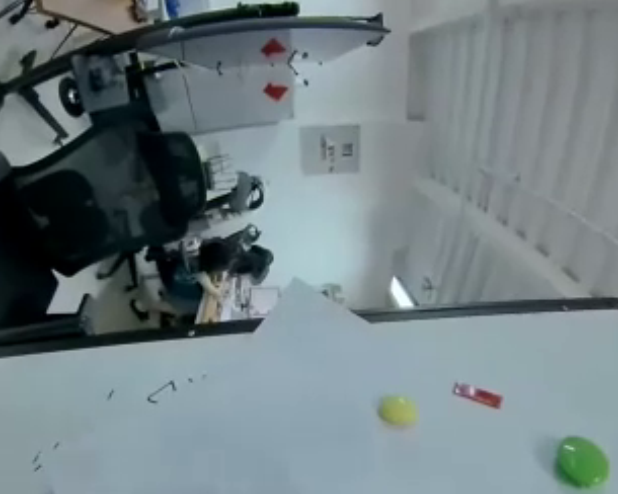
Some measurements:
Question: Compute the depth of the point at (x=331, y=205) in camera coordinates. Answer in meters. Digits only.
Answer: 3.694

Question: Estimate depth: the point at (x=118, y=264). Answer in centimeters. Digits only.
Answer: 239.1

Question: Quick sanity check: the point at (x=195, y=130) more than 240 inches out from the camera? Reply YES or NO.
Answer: NO.

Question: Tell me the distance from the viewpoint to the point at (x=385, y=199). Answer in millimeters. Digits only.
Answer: 3758

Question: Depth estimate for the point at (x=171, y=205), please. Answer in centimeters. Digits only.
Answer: 111.1

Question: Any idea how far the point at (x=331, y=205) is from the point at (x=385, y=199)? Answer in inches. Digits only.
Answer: 26.2

